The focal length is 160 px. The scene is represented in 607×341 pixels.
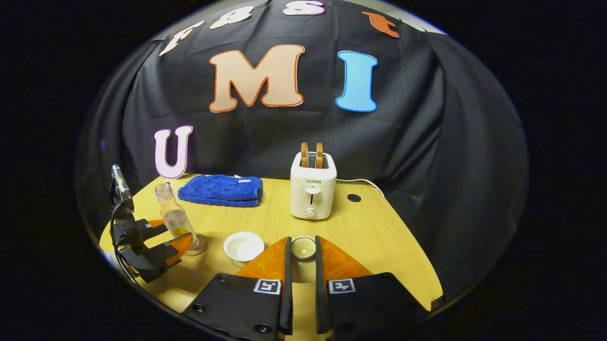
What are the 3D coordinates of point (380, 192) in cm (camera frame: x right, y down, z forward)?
(33.4, 8.5, 60.3)

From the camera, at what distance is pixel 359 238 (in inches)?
14.30

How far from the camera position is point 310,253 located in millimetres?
119

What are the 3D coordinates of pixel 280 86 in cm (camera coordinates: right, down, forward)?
(-9.2, -38.2, 48.7)

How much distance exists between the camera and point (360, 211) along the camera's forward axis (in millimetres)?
481

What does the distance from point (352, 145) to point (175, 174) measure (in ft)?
2.891

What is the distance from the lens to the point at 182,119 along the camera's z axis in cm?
52.9

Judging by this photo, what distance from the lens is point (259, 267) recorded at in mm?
88

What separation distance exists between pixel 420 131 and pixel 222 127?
881mm

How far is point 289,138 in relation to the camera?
0.609 metres

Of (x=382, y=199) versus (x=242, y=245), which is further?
(x=382, y=199)

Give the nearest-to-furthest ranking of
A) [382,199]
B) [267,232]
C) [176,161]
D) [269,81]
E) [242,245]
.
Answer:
[242,245] → [267,232] → [269,81] → [382,199] → [176,161]

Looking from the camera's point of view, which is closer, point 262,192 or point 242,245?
point 242,245

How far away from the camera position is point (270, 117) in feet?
1.840

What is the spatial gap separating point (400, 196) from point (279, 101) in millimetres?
749

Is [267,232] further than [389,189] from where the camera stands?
No

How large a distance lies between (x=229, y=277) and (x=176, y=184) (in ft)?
2.538

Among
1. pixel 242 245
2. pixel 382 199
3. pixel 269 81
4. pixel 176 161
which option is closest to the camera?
pixel 242 245

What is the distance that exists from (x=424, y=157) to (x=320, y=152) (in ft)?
1.759

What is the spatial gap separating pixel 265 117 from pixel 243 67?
27.4 centimetres

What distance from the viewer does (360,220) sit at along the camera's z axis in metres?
0.438

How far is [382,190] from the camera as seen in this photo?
2.180 ft

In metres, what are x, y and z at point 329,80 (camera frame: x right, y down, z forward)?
(0.096, -0.411, 0.471)
